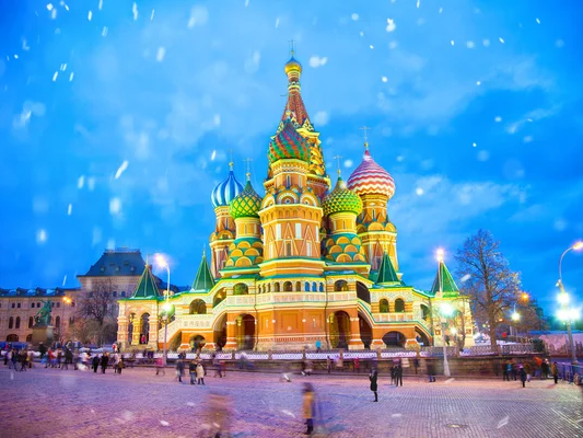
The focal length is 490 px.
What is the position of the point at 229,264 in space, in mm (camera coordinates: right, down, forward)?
(-6654, 4856, 52542)

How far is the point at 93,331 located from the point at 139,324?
74.0 feet

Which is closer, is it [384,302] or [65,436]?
[65,436]

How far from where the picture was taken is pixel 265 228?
5022cm

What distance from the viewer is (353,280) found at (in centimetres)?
4758

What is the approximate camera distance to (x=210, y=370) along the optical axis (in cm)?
3537

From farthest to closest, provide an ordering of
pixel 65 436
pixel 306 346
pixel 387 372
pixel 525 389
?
pixel 306 346 → pixel 387 372 → pixel 525 389 → pixel 65 436

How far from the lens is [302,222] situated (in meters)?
48.7

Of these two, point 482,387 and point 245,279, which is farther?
point 245,279

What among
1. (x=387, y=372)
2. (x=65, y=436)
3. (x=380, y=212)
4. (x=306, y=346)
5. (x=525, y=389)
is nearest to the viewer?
(x=65, y=436)

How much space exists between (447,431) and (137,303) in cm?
4610

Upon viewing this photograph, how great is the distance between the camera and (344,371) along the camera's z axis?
32594 millimetres

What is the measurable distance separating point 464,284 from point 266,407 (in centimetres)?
2832

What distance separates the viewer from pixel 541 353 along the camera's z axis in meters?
36.1

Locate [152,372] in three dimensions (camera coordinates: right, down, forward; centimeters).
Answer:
(-954, 1057, 3391)

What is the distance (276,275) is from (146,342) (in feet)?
81.6

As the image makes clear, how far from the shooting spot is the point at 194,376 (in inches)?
1008

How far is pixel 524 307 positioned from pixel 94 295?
63095 millimetres

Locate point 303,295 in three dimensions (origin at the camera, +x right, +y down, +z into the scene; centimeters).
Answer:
(112, 704, 4536)

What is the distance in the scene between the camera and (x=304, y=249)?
4798 centimetres

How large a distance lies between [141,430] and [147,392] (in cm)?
910

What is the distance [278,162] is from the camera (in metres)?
51.3

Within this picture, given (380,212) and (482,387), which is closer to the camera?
(482,387)
